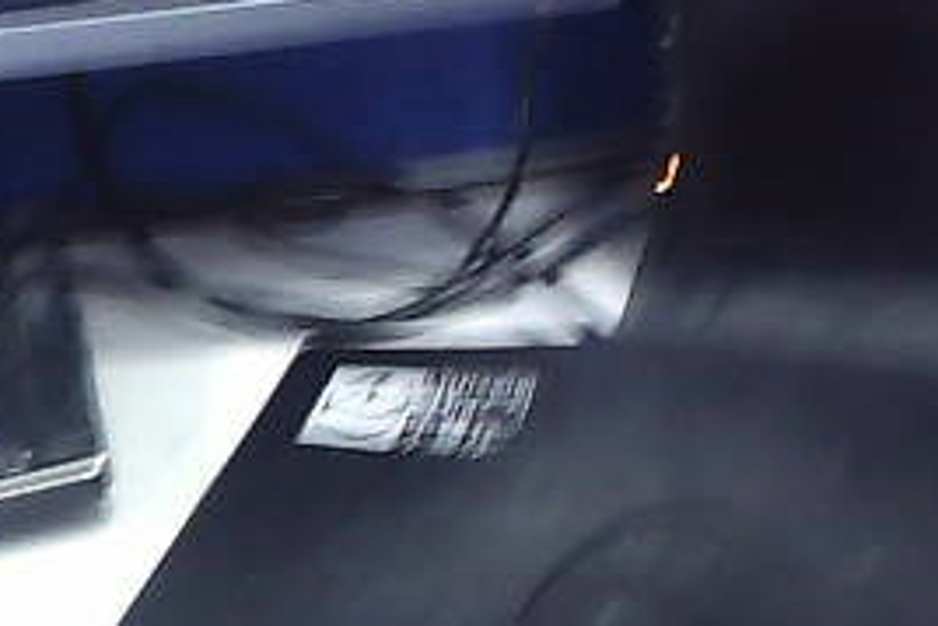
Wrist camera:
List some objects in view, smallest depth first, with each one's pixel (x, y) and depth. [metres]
1. black cable: [551, 267], 0.602 m
2. black cable: [484, 253], 0.613 m
3. black cable: [285, 232], 0.650 m
4. black cable: [323, 201], 0.660 m
5. black cable: [334, 180], 0.664 m

